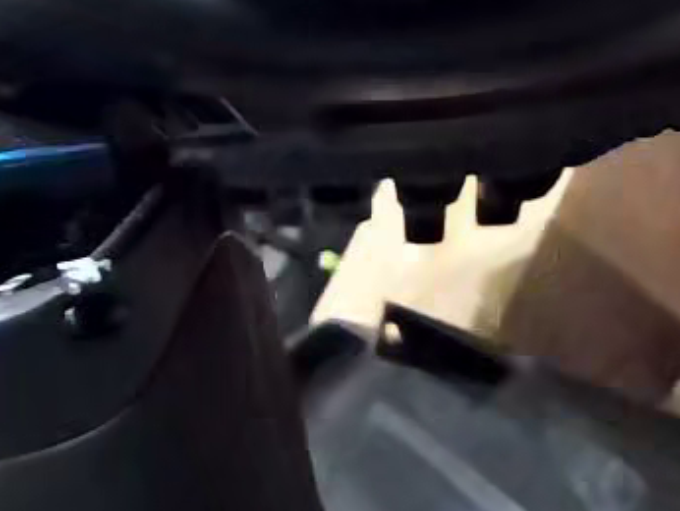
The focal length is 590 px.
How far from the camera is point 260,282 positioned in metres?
0.07

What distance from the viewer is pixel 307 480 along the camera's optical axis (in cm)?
7.9

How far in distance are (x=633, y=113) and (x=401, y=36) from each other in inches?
1.14

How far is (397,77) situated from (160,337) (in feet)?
0.11

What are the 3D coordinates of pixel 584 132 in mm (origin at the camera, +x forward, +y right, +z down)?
(69, 28, -14)

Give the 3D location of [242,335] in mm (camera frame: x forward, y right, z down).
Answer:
(67, -11, 9)

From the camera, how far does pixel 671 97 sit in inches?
2.49

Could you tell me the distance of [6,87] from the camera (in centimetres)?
5.8

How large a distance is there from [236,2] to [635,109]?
4.3 cm

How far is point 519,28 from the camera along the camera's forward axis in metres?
0.05

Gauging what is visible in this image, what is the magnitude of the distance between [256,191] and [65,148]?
1.01 inches

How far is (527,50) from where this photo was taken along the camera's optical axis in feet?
0.18

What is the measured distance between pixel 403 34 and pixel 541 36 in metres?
0.01

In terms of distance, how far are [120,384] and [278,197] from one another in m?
0.04

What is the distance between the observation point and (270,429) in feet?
0.23

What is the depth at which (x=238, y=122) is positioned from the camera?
0.06 metres

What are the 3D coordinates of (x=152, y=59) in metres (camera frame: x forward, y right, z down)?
(0.053, -0.017, -0.017)

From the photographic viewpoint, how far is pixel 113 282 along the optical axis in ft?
0.17
